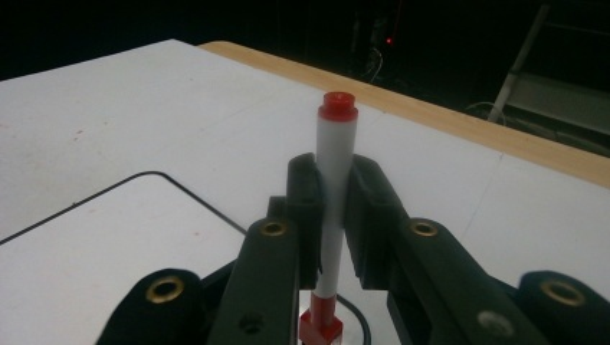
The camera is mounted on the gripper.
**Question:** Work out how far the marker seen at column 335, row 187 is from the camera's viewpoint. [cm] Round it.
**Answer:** About 9 cm.

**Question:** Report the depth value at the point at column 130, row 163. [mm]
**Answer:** Its depth is about 259 mm.

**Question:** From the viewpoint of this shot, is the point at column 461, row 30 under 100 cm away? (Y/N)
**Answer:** N.

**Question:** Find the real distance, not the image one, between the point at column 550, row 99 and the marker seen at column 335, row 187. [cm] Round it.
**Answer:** About 156 cm.

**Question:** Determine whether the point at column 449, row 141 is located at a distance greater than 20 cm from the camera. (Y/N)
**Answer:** Y.

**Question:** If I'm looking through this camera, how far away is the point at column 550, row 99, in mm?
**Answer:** Roughly 1263 mm from the viewpoint.

